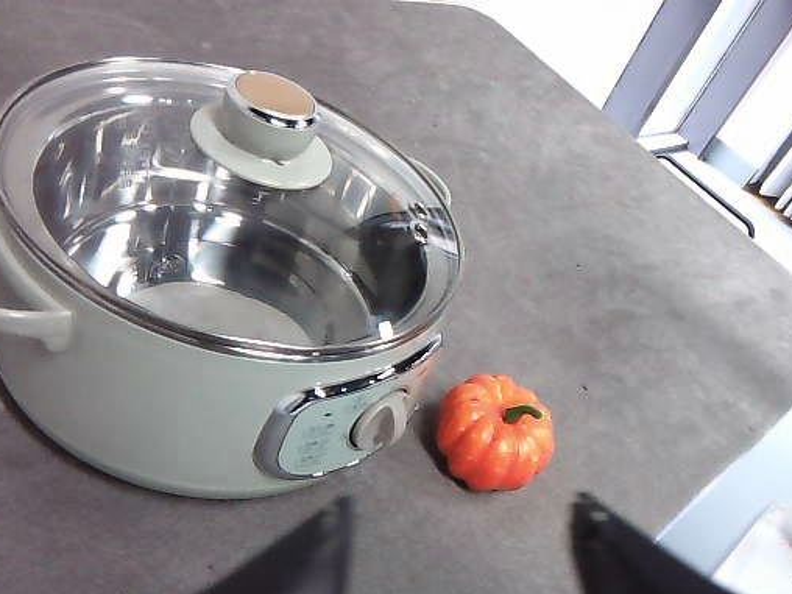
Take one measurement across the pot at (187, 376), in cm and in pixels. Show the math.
Actual size ≈ 22.2 cm
Opposite edges: (118, 479), (280, 75)
Size in pixels = √((280 − 118)² + (479 − 75)²) = 435 px
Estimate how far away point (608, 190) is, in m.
0.900
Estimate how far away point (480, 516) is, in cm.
47.2
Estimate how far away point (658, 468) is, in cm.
57.7
